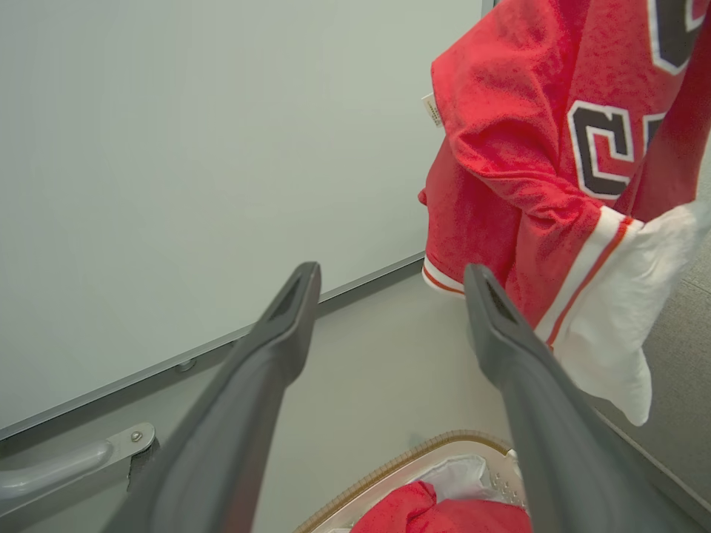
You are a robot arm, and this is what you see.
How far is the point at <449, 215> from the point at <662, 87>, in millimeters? 109 millimeters.
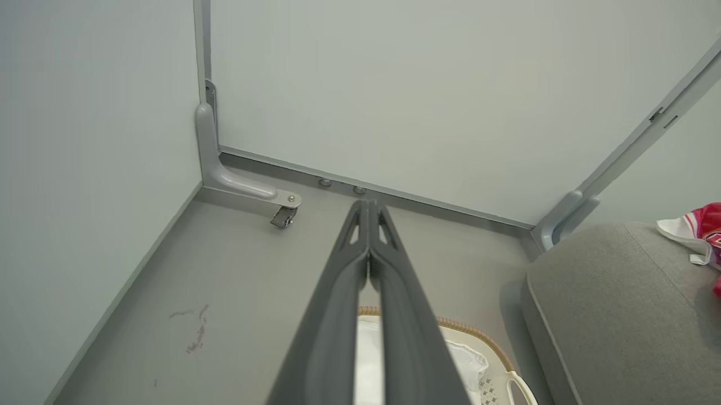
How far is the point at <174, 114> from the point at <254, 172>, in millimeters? 355 millimeters.
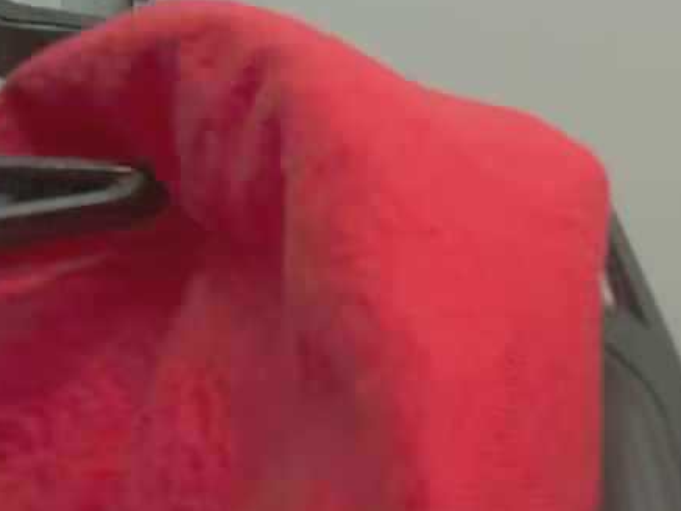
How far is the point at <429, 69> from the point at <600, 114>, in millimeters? 155 millimeters.
